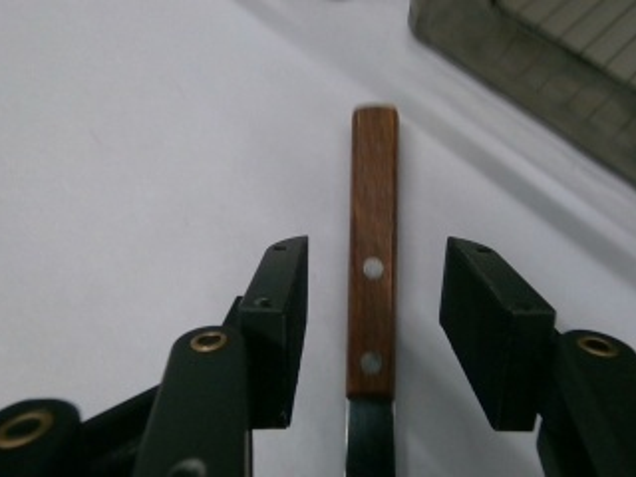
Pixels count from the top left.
Operator: Hey, how wide's the brown riveted handle located at (370,380) (centimeters)? Just the number.
Robot: 1.3
Operator: The brown riveted handle located at (370,380), length end to end (centimeters)? Just the number.
Robot: 9.3
